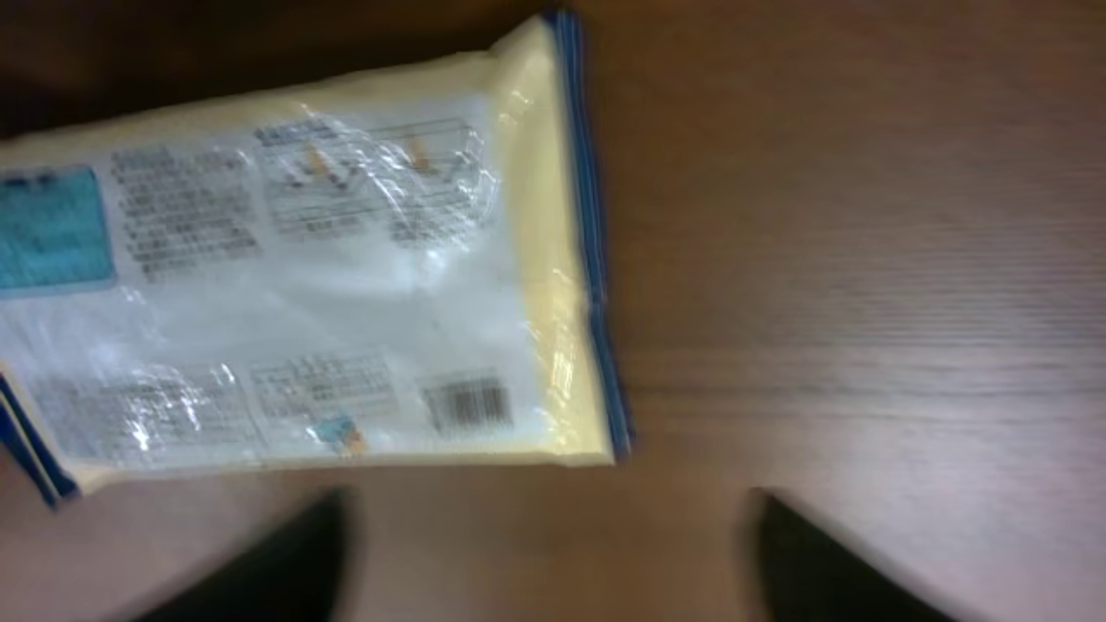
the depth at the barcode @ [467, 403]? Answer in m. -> ~0.171 m
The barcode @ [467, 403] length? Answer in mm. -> ~23 mm
